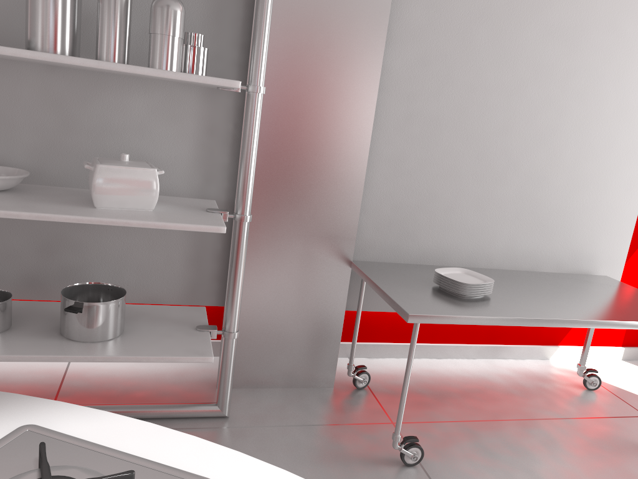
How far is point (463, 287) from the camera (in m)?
2.45
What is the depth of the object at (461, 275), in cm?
244.7
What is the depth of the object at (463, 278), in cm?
244.9
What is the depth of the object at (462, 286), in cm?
245.3
